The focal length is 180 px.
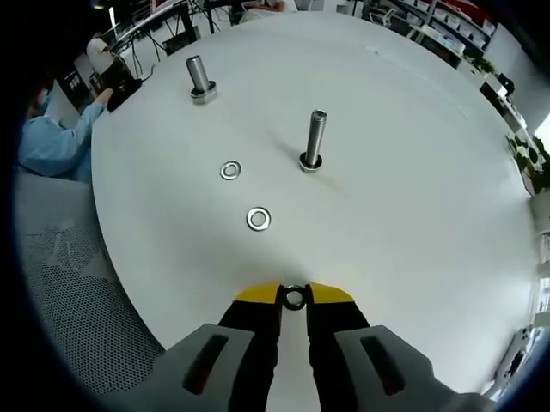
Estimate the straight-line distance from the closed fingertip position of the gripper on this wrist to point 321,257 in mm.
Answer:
21

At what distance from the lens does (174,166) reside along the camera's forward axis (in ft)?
0.514

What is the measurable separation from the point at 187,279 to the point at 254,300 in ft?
0.239

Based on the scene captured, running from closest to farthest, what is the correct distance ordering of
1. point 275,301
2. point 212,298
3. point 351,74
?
point 275,301 < point 212,298 < point 351,74

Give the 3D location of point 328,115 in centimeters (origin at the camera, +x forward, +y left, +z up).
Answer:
(17.8, -4.3, 9.7)

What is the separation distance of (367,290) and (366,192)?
8.1cm

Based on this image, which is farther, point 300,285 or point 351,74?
point 351,74

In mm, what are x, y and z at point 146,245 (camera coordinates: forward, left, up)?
(128, 133, -39)

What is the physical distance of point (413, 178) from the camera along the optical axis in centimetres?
15.3

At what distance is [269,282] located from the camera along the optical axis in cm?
12.2

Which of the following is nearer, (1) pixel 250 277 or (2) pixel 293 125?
(1) pixel 250 277

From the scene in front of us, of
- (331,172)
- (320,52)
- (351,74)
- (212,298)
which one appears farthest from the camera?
(320,52)

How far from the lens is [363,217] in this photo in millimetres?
139

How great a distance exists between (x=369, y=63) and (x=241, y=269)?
381 mm

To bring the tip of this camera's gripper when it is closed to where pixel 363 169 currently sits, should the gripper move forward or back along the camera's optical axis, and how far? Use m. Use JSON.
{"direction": "forward", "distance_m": 0.027}

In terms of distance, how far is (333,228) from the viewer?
136mm

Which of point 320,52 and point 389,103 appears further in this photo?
point 320,52

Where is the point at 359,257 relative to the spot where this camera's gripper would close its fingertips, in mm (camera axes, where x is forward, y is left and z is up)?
(1, -43, 15)

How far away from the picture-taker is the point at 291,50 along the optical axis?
9.73 inches

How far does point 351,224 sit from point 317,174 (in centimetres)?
5.0

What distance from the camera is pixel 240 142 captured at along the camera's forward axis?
0.165m

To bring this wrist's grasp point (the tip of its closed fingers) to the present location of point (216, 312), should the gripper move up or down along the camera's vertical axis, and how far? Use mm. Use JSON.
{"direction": "down", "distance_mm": 27}

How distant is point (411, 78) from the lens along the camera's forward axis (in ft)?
0.775

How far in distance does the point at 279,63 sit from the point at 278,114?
133 millimetres

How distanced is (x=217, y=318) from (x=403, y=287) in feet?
0.494

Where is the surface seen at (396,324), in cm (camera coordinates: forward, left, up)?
(10.7, -9.0, -10.1)

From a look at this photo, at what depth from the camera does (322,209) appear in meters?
0.141
